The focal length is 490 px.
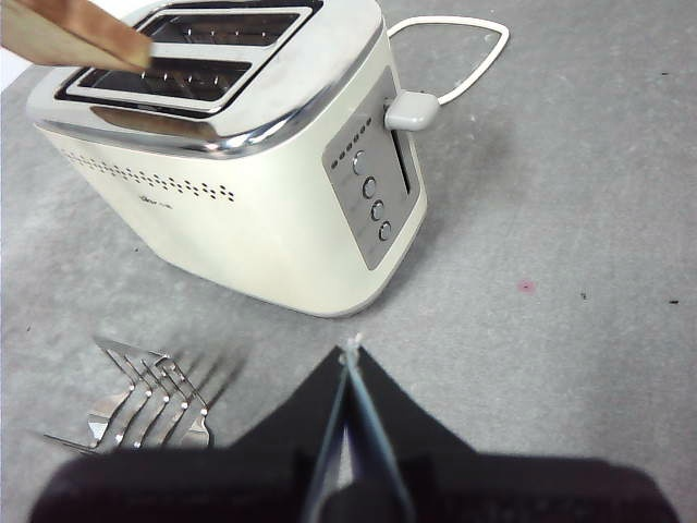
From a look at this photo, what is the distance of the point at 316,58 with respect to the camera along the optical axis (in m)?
0.264

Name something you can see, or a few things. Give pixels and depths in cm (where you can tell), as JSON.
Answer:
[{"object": "white cable", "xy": [488, 61]}, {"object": "button", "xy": [359, 162], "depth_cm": 28.9}]

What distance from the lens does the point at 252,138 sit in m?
0.240

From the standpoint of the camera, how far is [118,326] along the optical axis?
43.6 centimetres

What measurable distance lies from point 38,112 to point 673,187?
449 millimetres

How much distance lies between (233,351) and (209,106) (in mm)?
199

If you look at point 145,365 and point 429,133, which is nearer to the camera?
point 145,365

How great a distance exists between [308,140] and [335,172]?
0.030 meters

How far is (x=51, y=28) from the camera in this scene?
222 millimetres

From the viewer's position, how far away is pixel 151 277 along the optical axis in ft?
1.520

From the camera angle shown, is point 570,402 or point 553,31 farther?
point 553,31

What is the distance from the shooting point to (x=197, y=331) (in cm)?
40.8

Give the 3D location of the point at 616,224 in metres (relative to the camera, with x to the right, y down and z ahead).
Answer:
(0.189, -0.025, 0.359)

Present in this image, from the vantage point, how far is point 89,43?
0.767ft

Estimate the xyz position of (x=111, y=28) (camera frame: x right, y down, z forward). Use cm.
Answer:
(-11.9, -11.2, 23.8)

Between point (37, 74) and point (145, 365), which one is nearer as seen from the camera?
point (145, 365)

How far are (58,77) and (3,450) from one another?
291 mm

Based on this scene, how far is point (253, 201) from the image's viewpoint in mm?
267
